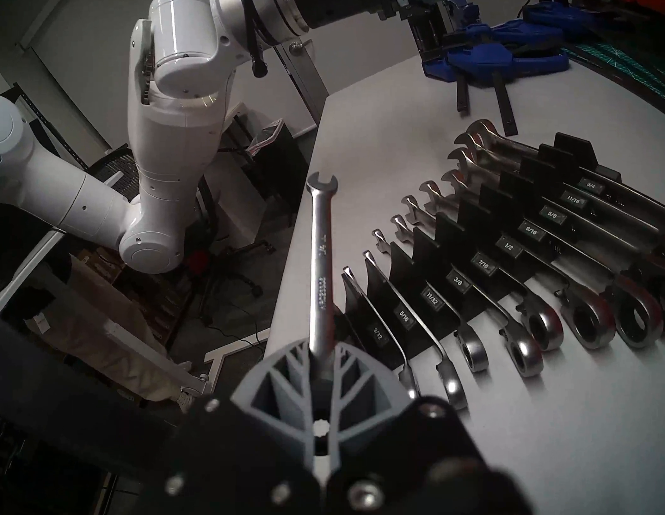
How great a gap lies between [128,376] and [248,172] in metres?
1.830

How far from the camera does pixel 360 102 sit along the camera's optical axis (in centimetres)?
59.3

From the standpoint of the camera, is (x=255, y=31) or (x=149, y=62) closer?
(x=255, y=31)

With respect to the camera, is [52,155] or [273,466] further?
[52,155]

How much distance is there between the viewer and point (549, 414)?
127mm

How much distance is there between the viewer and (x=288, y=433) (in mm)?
69

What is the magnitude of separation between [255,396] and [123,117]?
3041 millimetres

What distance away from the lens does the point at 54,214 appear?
1.198 feet

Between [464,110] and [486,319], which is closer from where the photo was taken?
[486,319]

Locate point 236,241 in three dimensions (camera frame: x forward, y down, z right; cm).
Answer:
(231.7, -12.3, -73.3)

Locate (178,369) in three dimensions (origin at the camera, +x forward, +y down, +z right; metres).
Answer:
(1.337, 0.518, -0.706)

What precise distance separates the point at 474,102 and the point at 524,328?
34.2cm

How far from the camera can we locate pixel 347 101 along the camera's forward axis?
64.8 cm

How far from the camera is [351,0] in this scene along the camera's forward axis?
0.235m

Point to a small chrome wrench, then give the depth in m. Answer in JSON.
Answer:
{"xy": [322, 256], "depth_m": 0.136}

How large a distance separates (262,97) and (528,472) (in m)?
2.538

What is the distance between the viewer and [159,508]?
44 millimetres

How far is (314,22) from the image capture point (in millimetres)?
254
